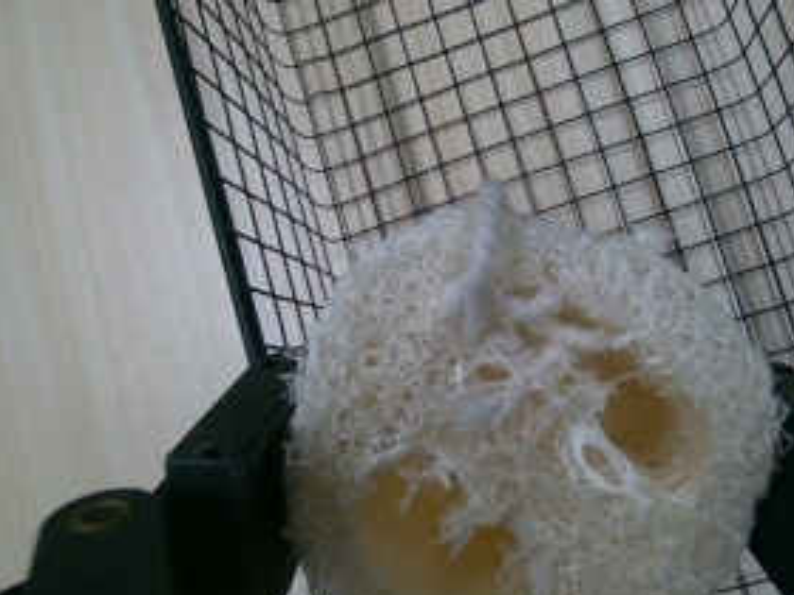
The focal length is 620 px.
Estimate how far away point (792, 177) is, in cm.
18.7
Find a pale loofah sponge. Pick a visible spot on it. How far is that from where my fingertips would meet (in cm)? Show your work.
Where the fingertips would meet: pixel (504, 375), depth ≈ 11.2 cm
Pale loofah sponge: pixel (537, 417), depth ≈ 6.2 cm
Forward = object depth - fingertip depth = 6.2 - 11.2 = -5.0 cm
Right of the fingertips ≈ -0.1 cm
Down from the fingertips ≈ 0.1 cm
Total distance = √(forward² + right² + down²) = √((-5.0)² + (-0.1)² + 0.1²) = 5.0 cm
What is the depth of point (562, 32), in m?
0.204
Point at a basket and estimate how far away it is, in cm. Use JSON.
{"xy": [733, 128], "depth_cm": 19.4}
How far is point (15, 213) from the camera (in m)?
0.231
